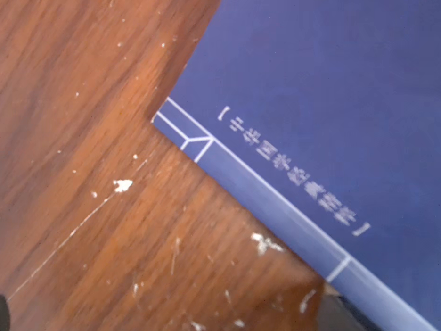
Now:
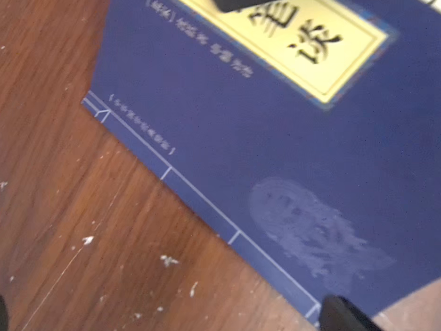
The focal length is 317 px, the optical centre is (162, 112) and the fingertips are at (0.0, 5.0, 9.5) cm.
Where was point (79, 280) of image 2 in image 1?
[100, 250]
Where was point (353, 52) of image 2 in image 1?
out of view
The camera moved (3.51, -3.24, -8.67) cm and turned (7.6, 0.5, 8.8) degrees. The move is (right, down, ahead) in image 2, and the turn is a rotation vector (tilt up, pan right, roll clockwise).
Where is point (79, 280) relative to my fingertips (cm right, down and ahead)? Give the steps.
Same point in image 1: (100, 250)
Lens distortion: small
Without the rotation = (100, 250) rotated by (-7.6, -0.5, -8.8) degrees = (119, 313)
Disparity in x = 119 − 79 = 40 px
Pixels from centre = 119 − 162 = -43 px
Depth = (focal length × move right − pixels from centre × move ahead) / disparity = (317 × 3.51 − (-43) × (-8.67)) / 40 = (1112.67 − 372.81) / 40 = 739.86 / 40 = 18.5 cm
Right of the camera ≈ -4.8 cm
Down from the camera ≈ 9.1 cm
Offset = (right, down, depth) − fingertips = (-4.8, 9.1, 18.5) − (0.0, 5.0, 9.5) = (-4.8, 4.1, 9.0) cm
Between the fingers? no
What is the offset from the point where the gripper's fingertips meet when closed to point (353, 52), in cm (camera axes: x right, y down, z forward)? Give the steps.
Same point in image 1: out of view, so can't triangulate
Depth ≈ 11.2 cm
Right of the camera = (x − centre x) × depth / focal length = (353 − 162) × 11.2 / 317 = 6.7 cm
Down from the camera = (y − centre y) × depth / focal length = (52 − 112) × 11.2 / 317 = -2.1 cm
Offset = (right, down, depth) − fingertips = (6.7, -2.1, 11.2) − (0.0, 5.0, 9.5) = (6.7, -7.1, 1.7) cm
Between the fingers? no
